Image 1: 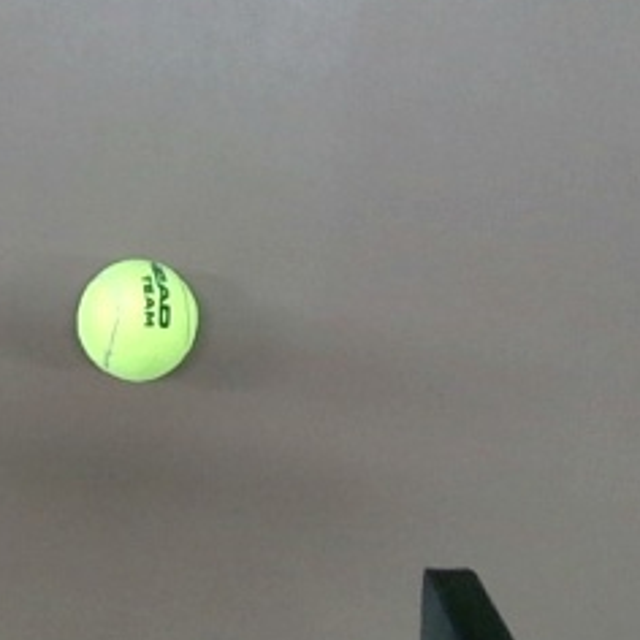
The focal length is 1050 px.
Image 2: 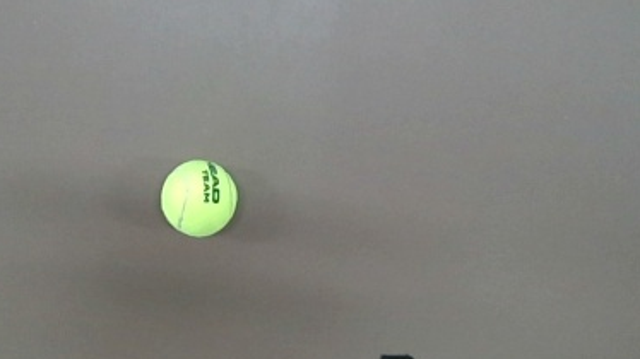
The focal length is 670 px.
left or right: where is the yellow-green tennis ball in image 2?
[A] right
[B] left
[B]
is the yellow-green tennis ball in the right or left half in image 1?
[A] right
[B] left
[B]
